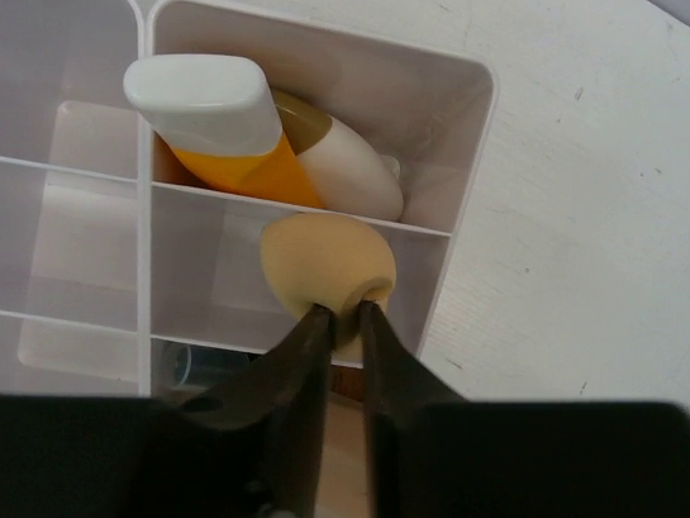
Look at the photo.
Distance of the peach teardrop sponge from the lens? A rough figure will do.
approximately 15 centimeters
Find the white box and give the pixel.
column 462, row 175
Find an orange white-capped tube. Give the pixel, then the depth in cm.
column 209, row 112, 12 centimeters
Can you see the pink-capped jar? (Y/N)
N
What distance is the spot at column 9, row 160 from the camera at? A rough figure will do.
approximately 15 centimeters
